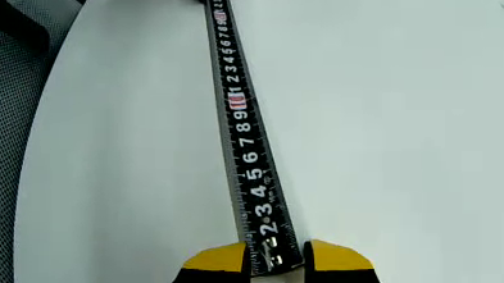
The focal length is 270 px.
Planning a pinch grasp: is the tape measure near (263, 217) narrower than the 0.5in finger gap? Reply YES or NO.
NO

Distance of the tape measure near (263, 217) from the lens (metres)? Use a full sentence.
From the lens, the tape measure near (263, 217) is about 0.126m away.

